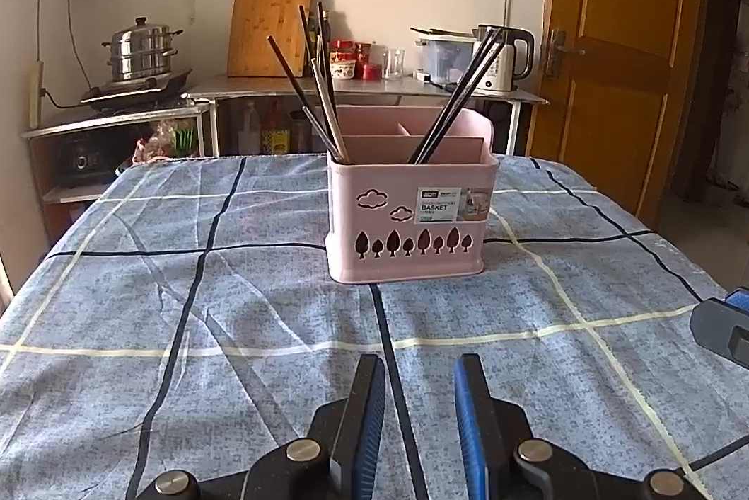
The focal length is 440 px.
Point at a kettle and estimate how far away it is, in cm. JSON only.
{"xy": [497, 83], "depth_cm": 135.4}
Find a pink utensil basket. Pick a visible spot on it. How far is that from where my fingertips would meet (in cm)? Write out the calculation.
Where the fingertips would meet: at (422, 367), depth ~ 13.1 cm
Pink utensil basket: at (402, 220), depth ~ 37.5 cm
Forward = object depth - fingertip depth = 37.5 - 13.1 = 24.4 cm
Right of the fingertips ~ -1.8 cm
Down from the fingertips ~ -6.4 cm
Total distance = sqrt(forward**2 + right**2 + down**2) = sqrt(24.4**2 + (-1.8)**2 + (-6.4)**2) = 25.3 cm
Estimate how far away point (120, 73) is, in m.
1.131
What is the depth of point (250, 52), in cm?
145.9
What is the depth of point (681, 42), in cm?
149.8
